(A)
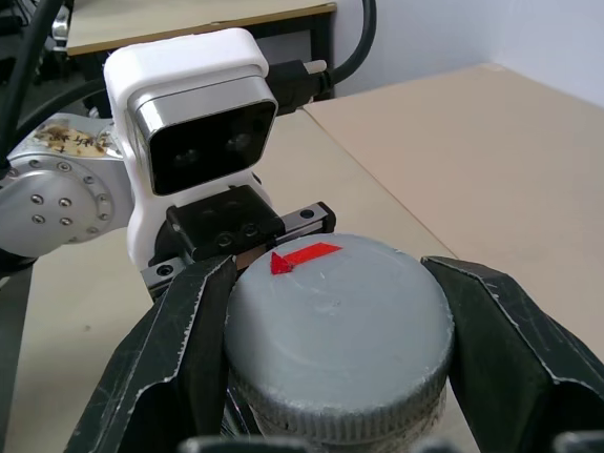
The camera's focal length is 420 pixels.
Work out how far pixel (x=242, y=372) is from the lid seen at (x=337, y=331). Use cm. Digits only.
2.1

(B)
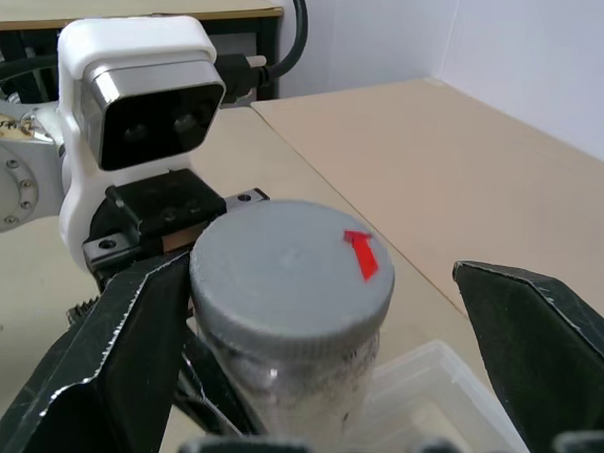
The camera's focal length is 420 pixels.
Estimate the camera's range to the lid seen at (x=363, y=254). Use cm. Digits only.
10.0

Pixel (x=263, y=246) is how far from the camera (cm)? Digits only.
10.0

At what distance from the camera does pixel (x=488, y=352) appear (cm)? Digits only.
8.8

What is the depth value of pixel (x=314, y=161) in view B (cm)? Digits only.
56.9

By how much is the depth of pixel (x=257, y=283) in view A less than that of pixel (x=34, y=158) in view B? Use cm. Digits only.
9.7

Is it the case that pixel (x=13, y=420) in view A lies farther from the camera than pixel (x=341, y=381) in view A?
yes

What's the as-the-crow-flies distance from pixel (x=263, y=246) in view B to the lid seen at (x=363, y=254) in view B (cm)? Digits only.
2.4

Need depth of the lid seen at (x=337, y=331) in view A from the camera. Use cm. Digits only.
8.5

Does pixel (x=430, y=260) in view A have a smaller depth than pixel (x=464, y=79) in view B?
yes

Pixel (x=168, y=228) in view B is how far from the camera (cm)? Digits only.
14.8

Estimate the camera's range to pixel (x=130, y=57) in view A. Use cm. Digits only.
12.0

